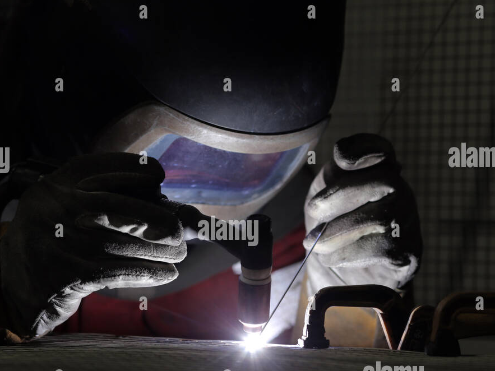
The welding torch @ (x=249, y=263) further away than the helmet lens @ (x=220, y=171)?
no

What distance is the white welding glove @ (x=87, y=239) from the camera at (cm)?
The camera is 49.1cm from the white welding glove @ (x=87, y=239).

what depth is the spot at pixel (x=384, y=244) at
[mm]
I'd say 595mm.

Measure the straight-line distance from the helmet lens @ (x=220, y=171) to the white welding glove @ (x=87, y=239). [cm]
The distance is about 19.5cm.

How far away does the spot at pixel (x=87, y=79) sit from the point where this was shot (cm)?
59.1cm from the camera.

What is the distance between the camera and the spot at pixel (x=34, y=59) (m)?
About 0.624m from the camera.

